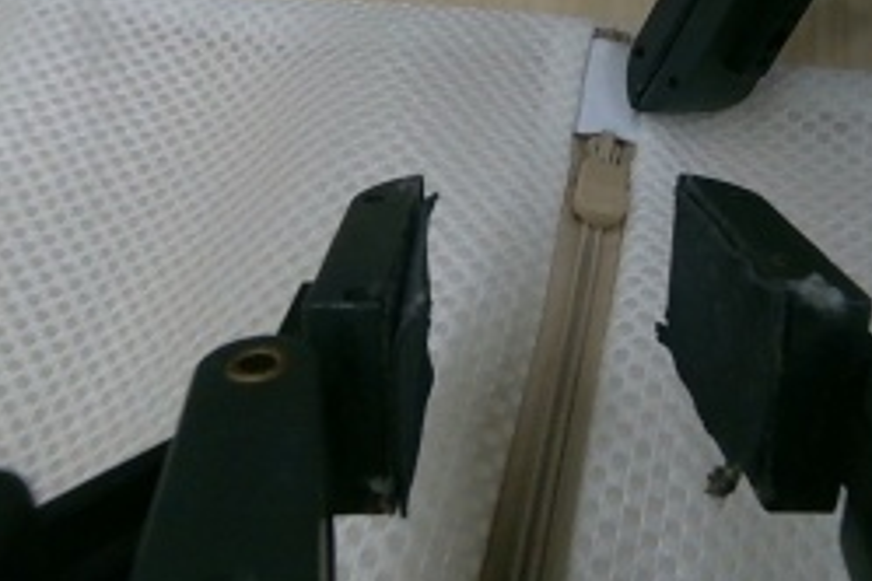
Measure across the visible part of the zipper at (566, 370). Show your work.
True size: about 1.2 cm
Endpoints: (533, 364), (594, 376)
Apparent size = sqrt((594 - 533)^2 + (376 - 364)^2) = 62 px
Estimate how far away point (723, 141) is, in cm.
16.4
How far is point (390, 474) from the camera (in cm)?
7.5
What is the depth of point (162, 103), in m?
0.178
